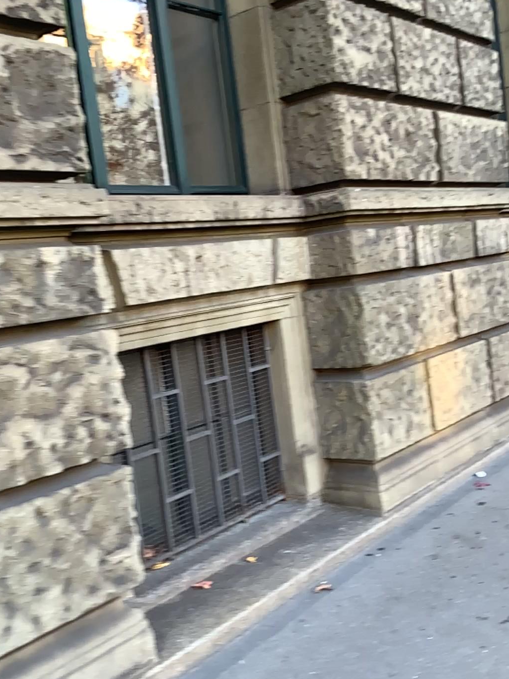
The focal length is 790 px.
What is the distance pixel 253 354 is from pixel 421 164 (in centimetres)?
162

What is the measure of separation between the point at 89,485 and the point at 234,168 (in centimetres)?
227

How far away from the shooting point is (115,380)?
2.91 metres

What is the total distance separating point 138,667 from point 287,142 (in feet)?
8.87

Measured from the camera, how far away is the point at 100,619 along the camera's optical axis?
285 cm

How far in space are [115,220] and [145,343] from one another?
64 centimetres

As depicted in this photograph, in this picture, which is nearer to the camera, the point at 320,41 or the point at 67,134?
the point at 67,134

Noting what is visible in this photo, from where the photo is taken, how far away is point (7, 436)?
8.42ft

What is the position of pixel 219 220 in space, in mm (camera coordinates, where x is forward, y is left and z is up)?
(3777, 165, 570)

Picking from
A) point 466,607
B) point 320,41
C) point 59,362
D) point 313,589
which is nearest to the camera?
point 59,362

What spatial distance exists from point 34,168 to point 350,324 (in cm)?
211

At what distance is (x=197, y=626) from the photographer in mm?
3244

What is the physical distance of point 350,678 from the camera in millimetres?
2858

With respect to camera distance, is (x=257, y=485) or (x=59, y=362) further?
(x=257, y=485)

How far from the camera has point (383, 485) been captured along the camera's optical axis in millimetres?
4411

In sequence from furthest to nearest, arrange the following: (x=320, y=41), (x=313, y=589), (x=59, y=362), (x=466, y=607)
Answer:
(x=320, y=41) → (x=313, y=589) → (x=466, y=607) → (x=59, y=362)

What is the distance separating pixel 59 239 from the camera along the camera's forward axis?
2.83 meters

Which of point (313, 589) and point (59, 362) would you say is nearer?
point (59, 362)

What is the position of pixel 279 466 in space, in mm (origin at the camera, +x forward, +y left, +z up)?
(4389, -140, -702)

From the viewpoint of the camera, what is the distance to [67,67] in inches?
110

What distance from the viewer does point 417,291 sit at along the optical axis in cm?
466

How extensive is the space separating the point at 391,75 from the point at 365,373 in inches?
69.2

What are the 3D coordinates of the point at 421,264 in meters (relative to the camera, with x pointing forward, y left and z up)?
(4.69, -1.00, 0.44)
